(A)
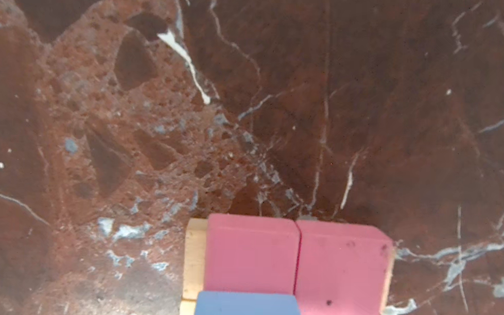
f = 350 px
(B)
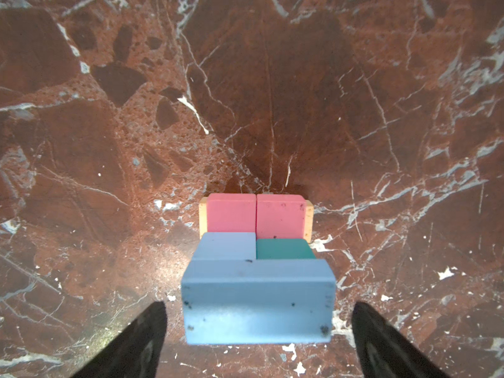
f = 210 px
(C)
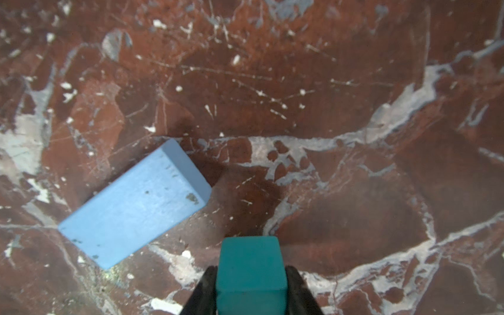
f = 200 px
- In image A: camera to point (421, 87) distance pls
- I'd say 0.132 meters.
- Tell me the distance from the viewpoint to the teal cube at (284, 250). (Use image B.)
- 0.111 meters, roughly.
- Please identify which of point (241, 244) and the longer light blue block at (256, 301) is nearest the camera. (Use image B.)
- Going with the longer light blue block at (256, 301).
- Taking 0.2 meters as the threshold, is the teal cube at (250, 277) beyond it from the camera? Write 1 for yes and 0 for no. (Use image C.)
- 0
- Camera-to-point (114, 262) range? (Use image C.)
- Estimated at 0.091 meters.
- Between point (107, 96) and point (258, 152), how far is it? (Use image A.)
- Close to 0.057 meters.
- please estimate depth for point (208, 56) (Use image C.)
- That's 0.080 meters.
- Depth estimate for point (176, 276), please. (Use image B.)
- Looks like 0.166 meters.
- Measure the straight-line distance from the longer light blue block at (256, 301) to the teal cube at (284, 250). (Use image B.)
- approx 0.033 meters
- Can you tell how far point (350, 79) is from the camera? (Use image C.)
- About 0.085 meters from the camera.
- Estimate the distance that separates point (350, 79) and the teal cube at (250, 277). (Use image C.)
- My estimate is 0.088 meters.
